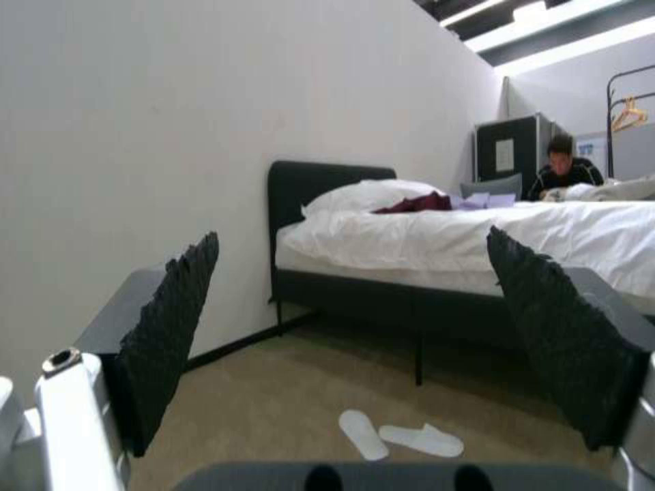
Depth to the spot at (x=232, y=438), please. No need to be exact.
1.2 m, roughly.
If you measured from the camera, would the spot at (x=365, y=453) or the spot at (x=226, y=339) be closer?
The spot at (x=365, y=453), it seems.
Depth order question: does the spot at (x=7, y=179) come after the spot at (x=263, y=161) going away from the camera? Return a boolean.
False
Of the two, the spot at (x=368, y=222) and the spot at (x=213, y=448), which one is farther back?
Probably the spot at (x=368, y=222).
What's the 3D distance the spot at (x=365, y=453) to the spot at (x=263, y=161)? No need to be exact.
About 1.4 m apart.
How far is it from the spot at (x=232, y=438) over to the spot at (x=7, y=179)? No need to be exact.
It's about 1.1 m.
